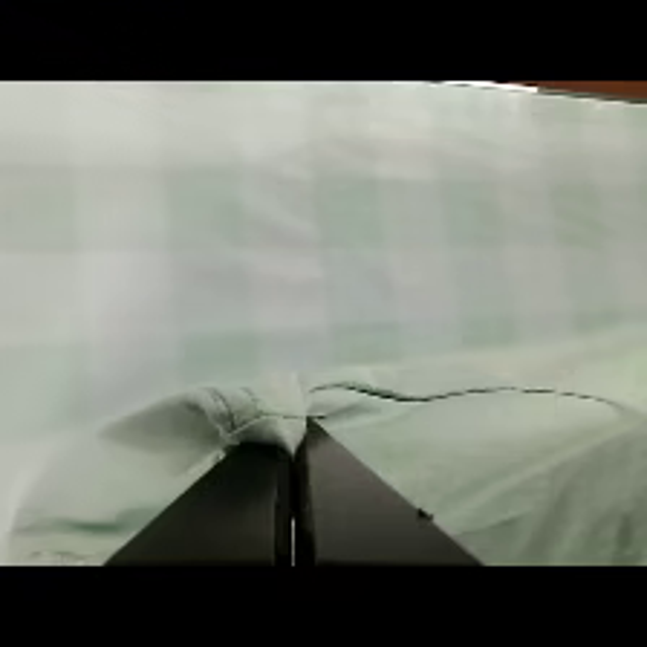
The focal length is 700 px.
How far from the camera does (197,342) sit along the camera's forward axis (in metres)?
0.322

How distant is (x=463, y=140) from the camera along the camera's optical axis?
404 millimetres

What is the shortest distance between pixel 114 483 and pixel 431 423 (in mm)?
163

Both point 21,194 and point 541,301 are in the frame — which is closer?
point 21,194

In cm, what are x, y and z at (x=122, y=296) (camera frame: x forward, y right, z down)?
(31.2, -8.0, -1.7)

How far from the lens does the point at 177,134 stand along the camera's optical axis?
1.100 feet

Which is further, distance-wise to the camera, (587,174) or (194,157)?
(587,174)

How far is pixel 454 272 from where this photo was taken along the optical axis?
38.5 centimetres

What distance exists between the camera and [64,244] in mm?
306

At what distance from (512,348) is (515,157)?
11.7 centimetres

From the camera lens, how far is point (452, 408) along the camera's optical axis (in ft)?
1.201

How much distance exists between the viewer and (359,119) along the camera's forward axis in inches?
14.91

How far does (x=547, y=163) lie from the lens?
426 millimetres

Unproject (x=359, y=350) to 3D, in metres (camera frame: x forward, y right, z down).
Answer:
(0.354, 0.030, 0.008)

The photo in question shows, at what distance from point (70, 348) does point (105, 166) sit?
86mm

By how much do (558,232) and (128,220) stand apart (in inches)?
10.10

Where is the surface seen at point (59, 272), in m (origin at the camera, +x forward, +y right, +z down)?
(0.303, -0.106, -0.027)

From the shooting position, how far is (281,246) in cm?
34.7

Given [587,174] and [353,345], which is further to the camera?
[587,174]

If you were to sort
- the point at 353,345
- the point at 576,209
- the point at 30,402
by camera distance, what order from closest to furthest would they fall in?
1. the point at 30,402
2. the point at 353,345
3. the point at 576,209

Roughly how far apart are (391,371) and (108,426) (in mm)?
143

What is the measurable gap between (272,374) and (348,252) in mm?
77

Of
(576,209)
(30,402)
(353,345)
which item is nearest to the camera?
(30,402)
